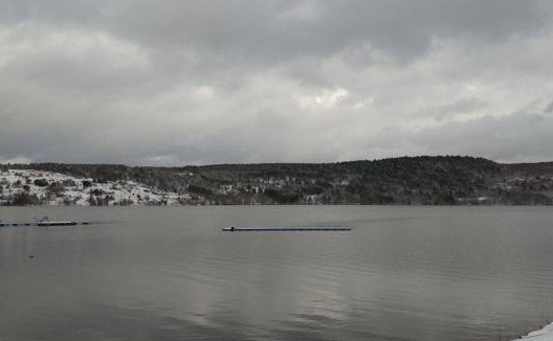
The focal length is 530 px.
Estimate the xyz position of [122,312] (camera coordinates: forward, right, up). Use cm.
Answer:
(2994, -872, -801)

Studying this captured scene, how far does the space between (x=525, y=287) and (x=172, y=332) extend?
2753 cm

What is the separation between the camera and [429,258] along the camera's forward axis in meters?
59.0

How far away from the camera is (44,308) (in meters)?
31.0

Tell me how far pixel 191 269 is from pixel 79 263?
13.4m

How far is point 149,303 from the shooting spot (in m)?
32.7

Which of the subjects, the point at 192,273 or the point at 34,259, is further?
the point at 34,259

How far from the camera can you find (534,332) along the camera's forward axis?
23.0 m

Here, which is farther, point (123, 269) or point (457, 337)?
point (123, 269)

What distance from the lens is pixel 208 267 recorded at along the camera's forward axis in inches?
2068

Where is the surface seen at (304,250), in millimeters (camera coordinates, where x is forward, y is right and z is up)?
(70866, 3695, -10696)

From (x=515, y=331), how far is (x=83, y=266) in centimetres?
4114

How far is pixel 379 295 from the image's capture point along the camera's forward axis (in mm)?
35785

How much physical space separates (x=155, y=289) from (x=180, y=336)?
14.5 metres

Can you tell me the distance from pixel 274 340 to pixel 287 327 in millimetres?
2385

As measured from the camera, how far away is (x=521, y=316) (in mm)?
29244

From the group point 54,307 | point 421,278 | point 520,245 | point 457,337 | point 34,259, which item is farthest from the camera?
point 520,245

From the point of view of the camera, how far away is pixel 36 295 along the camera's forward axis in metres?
35.5

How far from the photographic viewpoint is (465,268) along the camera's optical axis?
166 ft

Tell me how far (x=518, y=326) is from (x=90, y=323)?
21.6 meters

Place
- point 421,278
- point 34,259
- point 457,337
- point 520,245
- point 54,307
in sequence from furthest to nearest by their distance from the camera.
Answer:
point 520,245
point 34,259
point 421,278
point 54,307
point 457,337

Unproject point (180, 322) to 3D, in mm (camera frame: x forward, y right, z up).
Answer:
(27462, -4959, -7887)

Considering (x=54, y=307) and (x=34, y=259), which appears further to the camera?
(x=34, y=259)
